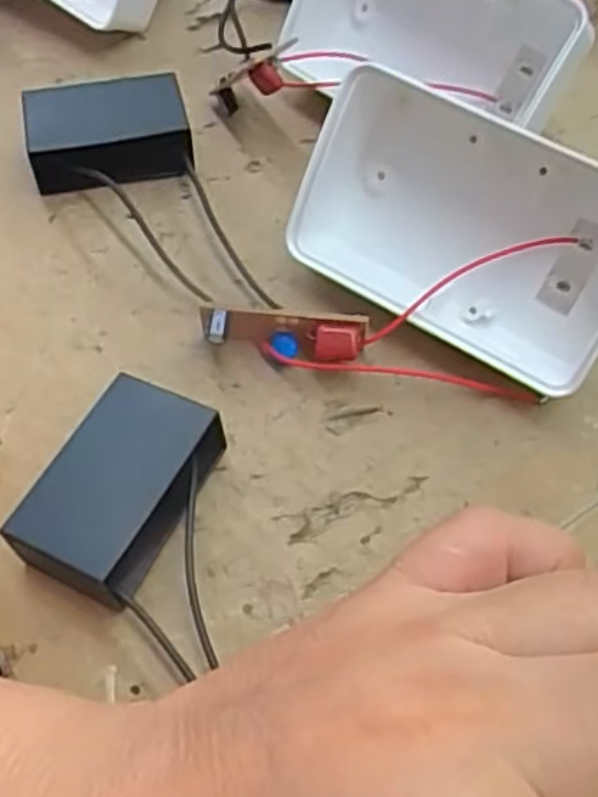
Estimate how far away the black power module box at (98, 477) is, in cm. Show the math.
Edges: (174, 391), (56, 580)
True span ≈ 5.3 cm
Span in the image = √((174 − 56)² + (580 − 391)²) = 223 px
Focal length ≈ 820 px
Depth = focal length × true span ÷ span in the image = 820 × 5.3 ÷ 223 = 19.5 cm
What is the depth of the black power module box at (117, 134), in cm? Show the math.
Edges: (25, 145), (188, 121)
True span ≈ 5.2 cm
Span in the image = √((188 − 25)² + (145 − 121)²) = 165 px
Depth = focal length × true span ÷ span in the image = 820 × 5.2 ÷ 165 = 25.8 cm
